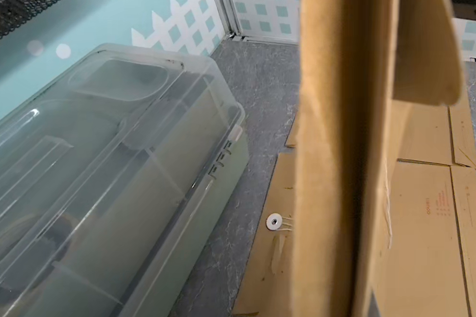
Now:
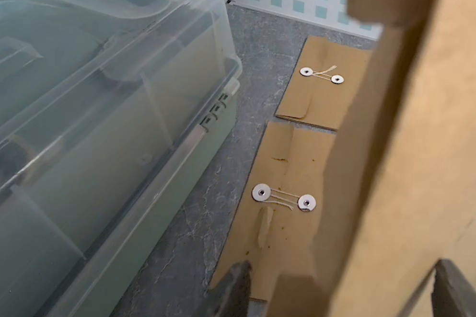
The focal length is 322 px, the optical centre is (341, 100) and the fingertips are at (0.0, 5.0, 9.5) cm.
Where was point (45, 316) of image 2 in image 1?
out of view
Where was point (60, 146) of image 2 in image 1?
[93, 215]
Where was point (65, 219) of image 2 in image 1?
[101, 276]
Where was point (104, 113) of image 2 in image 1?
[123, 184]
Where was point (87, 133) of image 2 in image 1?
[110, 205]
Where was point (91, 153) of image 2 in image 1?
[115, 220]
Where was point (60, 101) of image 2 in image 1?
[88, 182]
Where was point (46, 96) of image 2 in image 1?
[77, 181]
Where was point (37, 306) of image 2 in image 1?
out of view
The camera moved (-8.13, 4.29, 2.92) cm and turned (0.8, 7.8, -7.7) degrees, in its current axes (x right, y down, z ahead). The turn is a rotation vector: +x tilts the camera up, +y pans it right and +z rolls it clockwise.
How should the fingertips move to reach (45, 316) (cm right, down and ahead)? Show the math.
In image 1: out of view, so can't triangulate
Depth by eye ≈ 22.3 cm
Right of the camera ≈ -20.6 cm
Down from the camera ≈ 14.1 cm
Offset = (right, down, depth) − fingertips = (-20.6, 14.1, 22.3) − (0.0, 5.0, 9.5) = (-20.6, 9.1, 12.8) cm
Would closing now pinch that exact spot? no
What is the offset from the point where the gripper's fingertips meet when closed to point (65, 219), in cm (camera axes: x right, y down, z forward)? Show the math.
In image 1: (101, 276)
Lens distortion: small
With the camera's turn undone = (101, 276) rotated by (-0.8, -7.8, 7.7) degrees = (-4, 264)
Shift in x = -4 − 65 = -69 px
Pixels from centre = -4 − 341 = -345 px
Depth = (focal length × move right − pixels from centre × move ahead) ÷ shift = (322 × (-8.13) − (-345) × 2.92) ÷ (-69) = (-2617.86 − (-1007.4)) ÷ (-69) = -1610.46 ÷ (-69) = 23.3 cm
Right of the camera ≈ -20.0 cm
Down from the camera ≈ 8.1 cm
Offset = (right, down, depth) − fingertips = (-20.0, 8.1, 23.3) − (0.0, 5.0, 9.5) = (-20.0, 3.1, 13.8) cm
Would closing now pinch that exact spot? no
